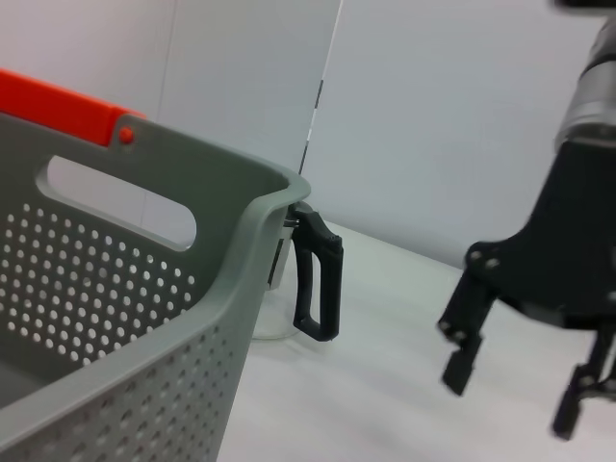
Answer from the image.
1. Please tell me the depth of pixel (x=160, y=15) as seen from the camera. A rough figure will do. Answer in a sentence.
Looking through the camera, pixel (x=160, y=15) is about 21 inches away.
2. Tell me how far into the scene pixel (x=491, y=235) sits, measured from the camera. A rough figure will do. Answer in a sentence.
Along the camera's viewing axis, pixel (x=491, y=235) is 33 inches out.
3. farther from camera: pixel (x=132, y=26) or pixel (x=75, y=109)? Answer in a sentence.
Between pixel (x=75, y=109) and pixel (x=132, y=26), the one that lies farther from the camera is pixel (x=132, y=26).
4. From where this photo was taken, how far away is pixel (x=239, y=20)? A rough figure will do. Answer in a sentence.
Pixel (x=239, y=20) sits 25 inches from the camera.
5. need distance pixel (x=48, y=353) to pixel (x=132, y=26)
A rough figure will do. Answer in a sentence.
The distance separating pixel (x=48, y=353) and pixel (x=132, y=26) is roughly 11 inches.
